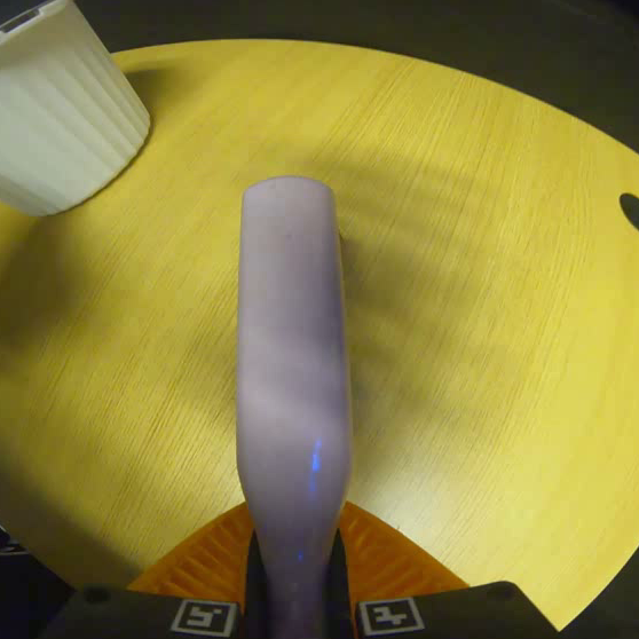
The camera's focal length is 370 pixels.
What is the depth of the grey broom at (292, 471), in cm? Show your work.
Actual size ≈ 3.0 cm
Edge pixels: (237, 471), (349, 471)
Apparent size = 349 - 237 = 112 px
Depth = focal length * actual size / apparent size = 370 * 3.0 / 112 = 9.9 cm
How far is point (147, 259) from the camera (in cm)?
19.4
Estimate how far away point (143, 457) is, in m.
0.190
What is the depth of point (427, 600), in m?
0.062
